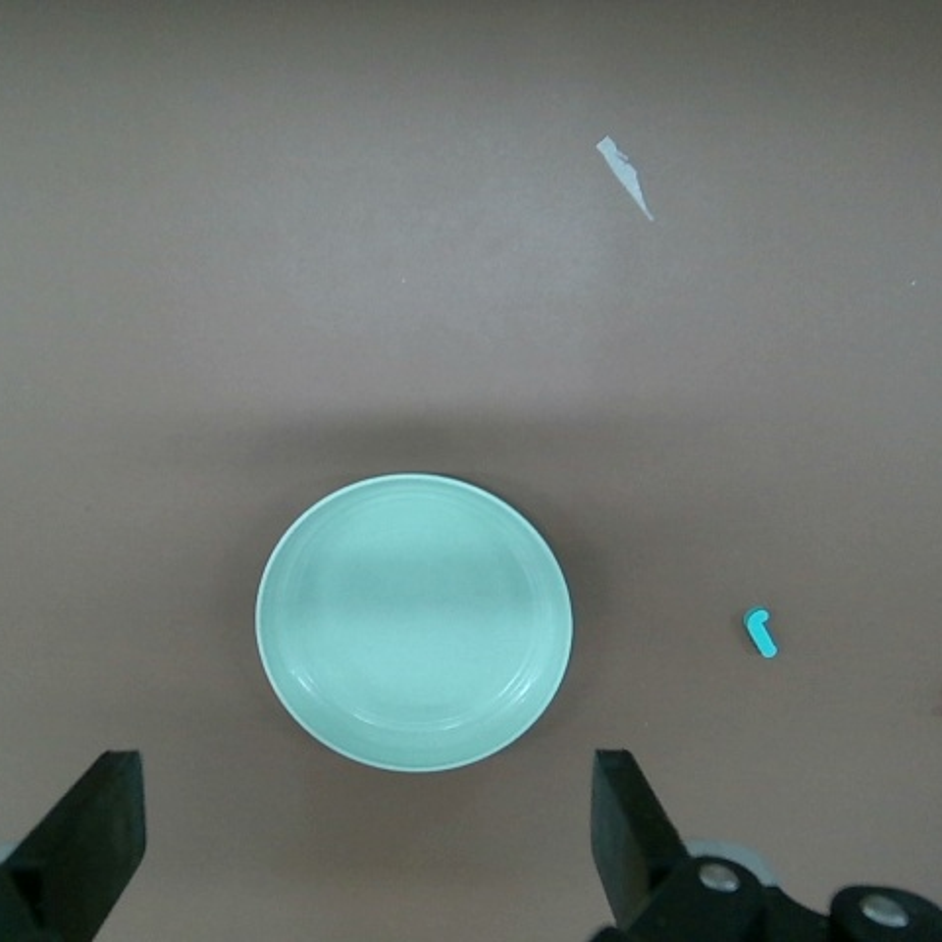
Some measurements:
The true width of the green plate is 20 centimeters.
